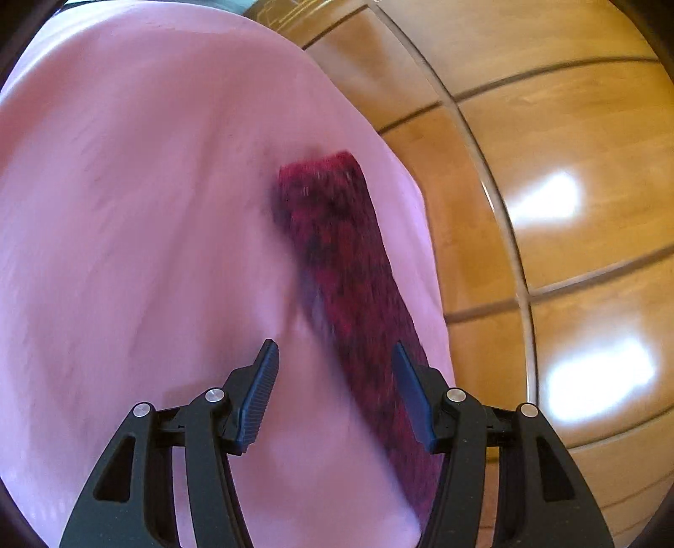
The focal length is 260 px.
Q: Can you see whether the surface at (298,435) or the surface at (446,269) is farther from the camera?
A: the surface at (446,269)
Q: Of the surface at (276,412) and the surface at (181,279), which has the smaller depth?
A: the surface at (181,279)
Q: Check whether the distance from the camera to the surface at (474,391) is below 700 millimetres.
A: yep
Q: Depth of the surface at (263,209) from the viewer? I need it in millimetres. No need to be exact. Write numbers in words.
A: one hundred forty-five millimetres
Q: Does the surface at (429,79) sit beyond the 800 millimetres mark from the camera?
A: nope
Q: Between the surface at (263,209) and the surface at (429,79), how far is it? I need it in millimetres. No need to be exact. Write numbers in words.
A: four hundred thirty millimetres
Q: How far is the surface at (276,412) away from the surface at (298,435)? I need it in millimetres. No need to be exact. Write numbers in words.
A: twenty-two millimetres
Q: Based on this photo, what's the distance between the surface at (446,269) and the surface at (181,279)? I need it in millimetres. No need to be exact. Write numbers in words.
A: four hundred twelve millimetres
